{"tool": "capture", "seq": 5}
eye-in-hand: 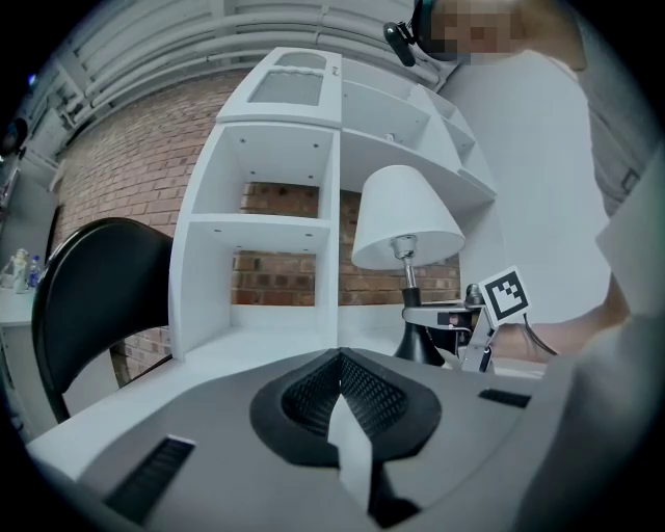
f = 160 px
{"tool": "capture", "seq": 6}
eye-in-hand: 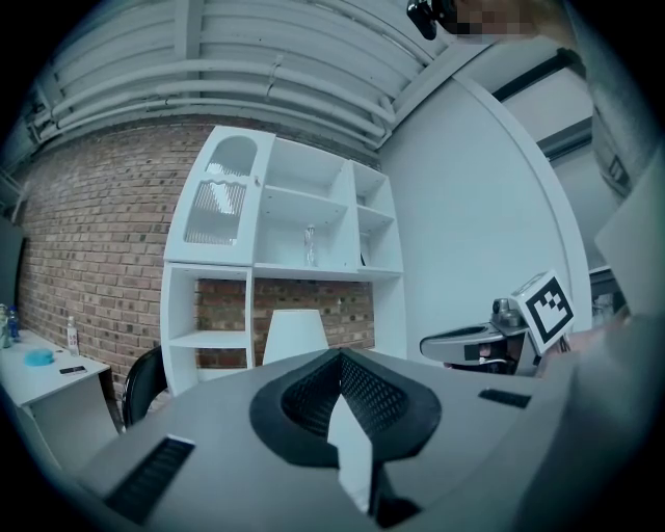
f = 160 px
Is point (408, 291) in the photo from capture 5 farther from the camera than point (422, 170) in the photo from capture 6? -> No.
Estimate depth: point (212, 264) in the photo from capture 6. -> Roughly 42.0 cm.
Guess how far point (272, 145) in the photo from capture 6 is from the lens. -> Roughly 57.7 cm.
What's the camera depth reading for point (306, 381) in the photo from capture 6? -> Roughly 6.8 cm.
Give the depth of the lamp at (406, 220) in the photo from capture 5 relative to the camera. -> Roughly 21.4 cm.
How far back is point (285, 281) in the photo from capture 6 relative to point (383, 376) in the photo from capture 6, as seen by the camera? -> Roughly 74.1 cm.
